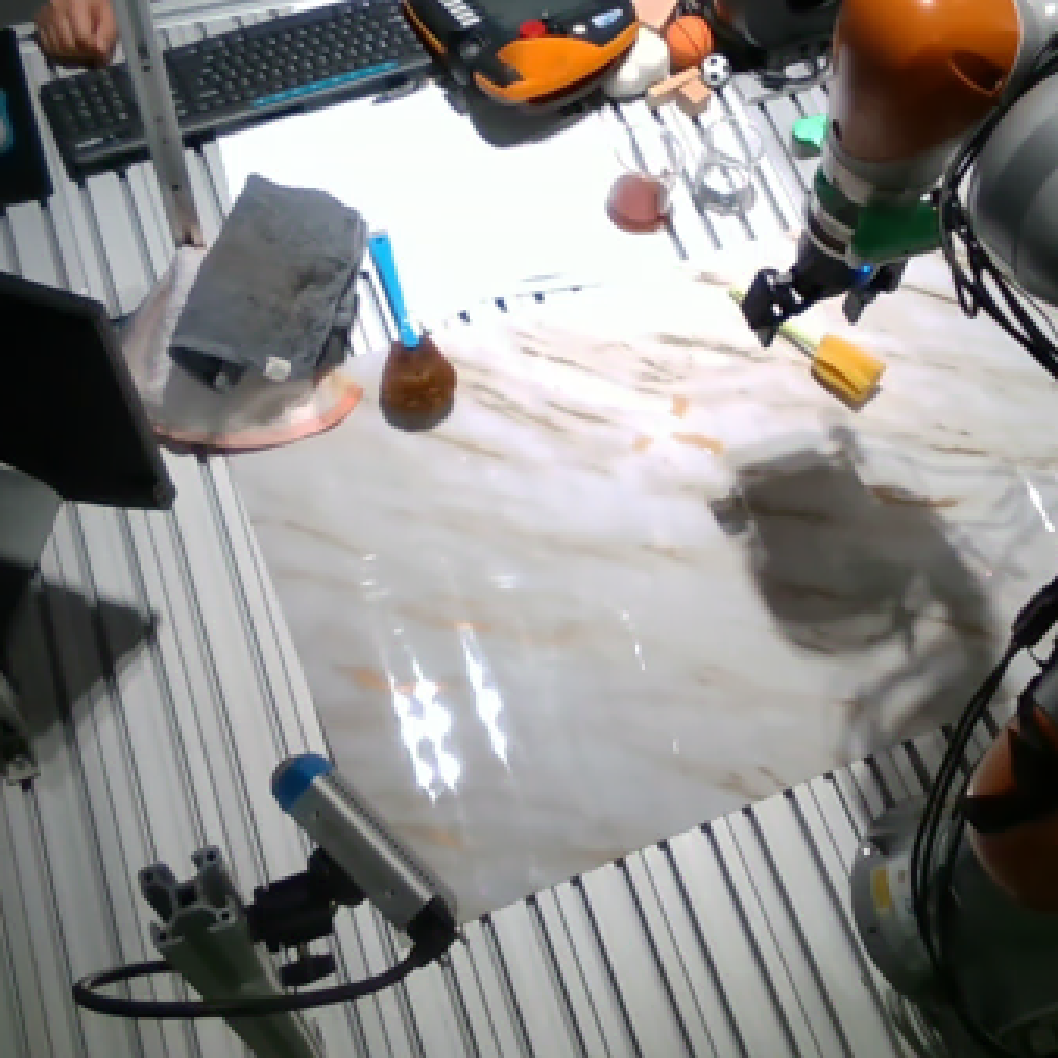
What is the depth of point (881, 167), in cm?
105.9
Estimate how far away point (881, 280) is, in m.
1.304
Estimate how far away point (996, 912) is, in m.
0.988
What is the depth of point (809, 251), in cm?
120.7
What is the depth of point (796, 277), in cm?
123.7
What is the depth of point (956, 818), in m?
0.998
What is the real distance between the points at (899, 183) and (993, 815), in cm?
46.7
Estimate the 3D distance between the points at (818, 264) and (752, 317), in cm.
8.6
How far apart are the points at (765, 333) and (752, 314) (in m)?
0.047
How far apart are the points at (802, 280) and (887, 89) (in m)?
0.274
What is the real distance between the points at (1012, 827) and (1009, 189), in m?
0.418
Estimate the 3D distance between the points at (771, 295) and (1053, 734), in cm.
47.3
